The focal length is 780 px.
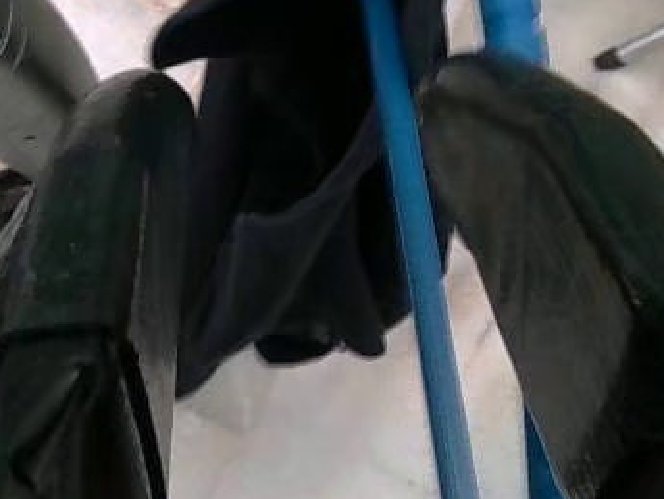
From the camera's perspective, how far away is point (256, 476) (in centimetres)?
81.1

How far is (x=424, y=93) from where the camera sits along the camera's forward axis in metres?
0.102

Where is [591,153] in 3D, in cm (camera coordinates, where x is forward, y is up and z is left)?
(7.0, 0.8, -2.2)

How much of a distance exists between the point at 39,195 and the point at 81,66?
1.200 feet

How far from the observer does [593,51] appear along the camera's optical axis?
110.2cm

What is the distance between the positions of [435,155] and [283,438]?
758 millimetres

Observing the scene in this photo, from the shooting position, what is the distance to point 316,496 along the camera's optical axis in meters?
0.813

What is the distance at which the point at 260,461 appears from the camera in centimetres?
81.6

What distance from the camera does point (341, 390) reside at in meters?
0.856

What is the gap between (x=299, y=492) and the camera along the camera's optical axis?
2.662 ft

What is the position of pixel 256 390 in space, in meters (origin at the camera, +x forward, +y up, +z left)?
(0.840, -0.147, 0.081)

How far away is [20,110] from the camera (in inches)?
15.15

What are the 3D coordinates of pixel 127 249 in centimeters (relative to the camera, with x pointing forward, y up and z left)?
(6.8, 0.0, 1.8)

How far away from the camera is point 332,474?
823 mm
